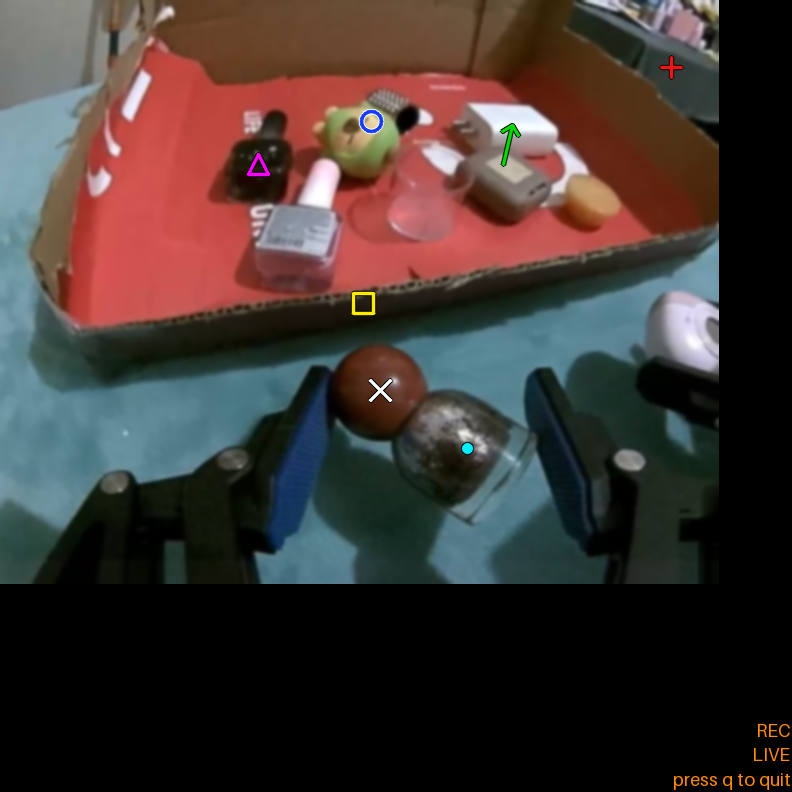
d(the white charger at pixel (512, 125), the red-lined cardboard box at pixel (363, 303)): 19 centimetres
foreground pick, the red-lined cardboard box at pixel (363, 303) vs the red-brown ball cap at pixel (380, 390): The red-brown ball cap
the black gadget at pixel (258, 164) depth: 21 centimetres
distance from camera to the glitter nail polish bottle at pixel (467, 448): 9 centimetres
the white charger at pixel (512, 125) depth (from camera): 25 centimetres
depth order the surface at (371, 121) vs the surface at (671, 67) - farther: The surface at (671, 67)
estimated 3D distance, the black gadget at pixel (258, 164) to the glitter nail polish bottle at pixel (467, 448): 17 centimetres
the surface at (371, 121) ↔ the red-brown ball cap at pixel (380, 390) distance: 16 centimetres
